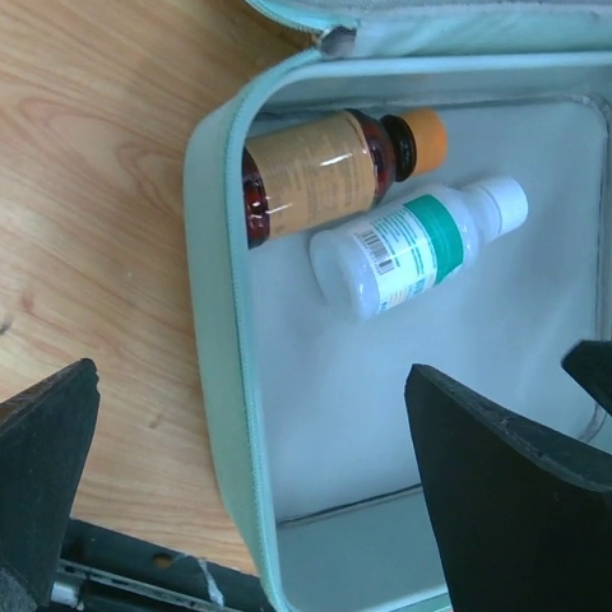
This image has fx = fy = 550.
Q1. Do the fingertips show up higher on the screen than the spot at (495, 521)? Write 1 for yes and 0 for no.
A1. 1

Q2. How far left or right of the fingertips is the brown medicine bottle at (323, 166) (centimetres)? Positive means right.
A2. 2.7

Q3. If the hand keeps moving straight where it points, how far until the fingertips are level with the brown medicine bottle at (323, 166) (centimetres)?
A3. 9.9

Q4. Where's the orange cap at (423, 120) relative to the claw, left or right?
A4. right

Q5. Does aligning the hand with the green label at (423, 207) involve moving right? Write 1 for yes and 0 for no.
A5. 1

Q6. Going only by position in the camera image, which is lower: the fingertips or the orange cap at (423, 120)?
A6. the fingertips

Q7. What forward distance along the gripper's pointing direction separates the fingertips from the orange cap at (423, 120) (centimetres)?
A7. 13.3

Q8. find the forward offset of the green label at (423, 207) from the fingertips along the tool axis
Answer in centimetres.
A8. 10.6

